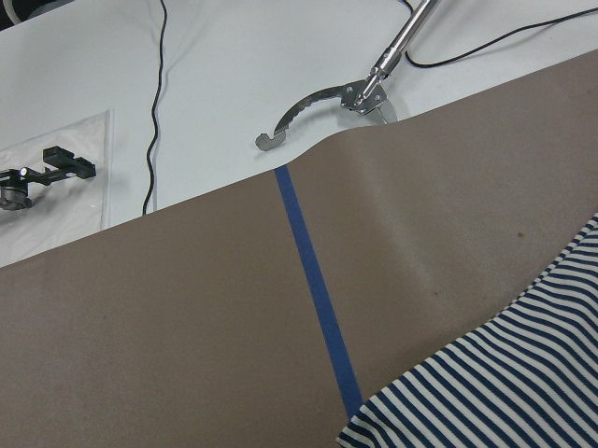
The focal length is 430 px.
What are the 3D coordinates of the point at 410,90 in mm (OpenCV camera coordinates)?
(124, -153, 487)

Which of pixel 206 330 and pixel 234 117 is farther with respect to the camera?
pixel 234 117

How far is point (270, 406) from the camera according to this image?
234 millimetres

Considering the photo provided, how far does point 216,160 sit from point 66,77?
1.145ft

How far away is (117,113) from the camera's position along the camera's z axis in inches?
23.28

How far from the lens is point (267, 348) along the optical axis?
9.93 inches

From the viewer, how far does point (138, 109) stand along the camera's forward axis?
0.585m

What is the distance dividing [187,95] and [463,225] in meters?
0.435

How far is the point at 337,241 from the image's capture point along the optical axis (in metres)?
0.278

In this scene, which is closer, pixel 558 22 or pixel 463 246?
pixel 463 246

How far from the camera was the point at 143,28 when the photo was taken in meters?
0.691

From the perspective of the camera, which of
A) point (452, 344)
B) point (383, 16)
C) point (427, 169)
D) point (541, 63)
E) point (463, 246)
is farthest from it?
point (383, 16)

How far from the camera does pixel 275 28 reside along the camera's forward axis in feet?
1.992

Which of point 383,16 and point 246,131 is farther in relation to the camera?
point 383,16

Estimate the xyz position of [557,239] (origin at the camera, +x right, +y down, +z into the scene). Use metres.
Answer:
(0.145, 0.007, 0.244)

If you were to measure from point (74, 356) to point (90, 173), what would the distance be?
0.303 metres

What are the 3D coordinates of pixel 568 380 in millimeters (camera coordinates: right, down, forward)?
(120, 69, 193)

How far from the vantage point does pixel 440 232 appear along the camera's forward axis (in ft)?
0.865

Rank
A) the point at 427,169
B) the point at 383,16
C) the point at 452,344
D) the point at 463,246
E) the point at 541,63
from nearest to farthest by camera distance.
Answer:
the point at 452,344
the point at 463,246
the point at 427,169
the point at 541,63
the point at 383,16

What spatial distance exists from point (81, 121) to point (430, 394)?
58.2 centimetres

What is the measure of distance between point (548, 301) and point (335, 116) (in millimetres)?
326

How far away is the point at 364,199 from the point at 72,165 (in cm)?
37.2

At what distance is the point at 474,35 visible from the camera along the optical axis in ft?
1.671
